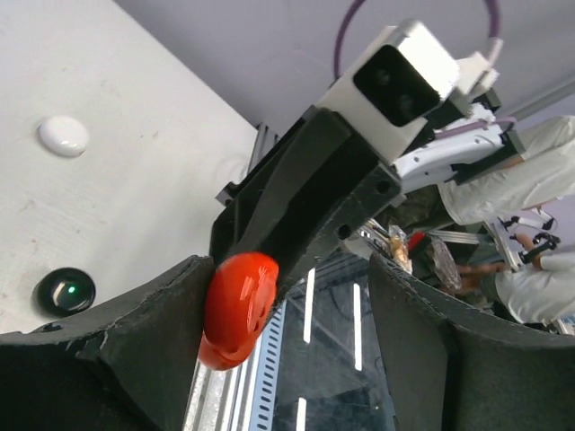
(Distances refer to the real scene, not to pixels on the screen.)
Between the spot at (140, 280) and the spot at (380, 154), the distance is 31.8 cm.
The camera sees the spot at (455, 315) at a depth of 8.2 cm.
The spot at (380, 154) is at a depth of 20.9 cm.
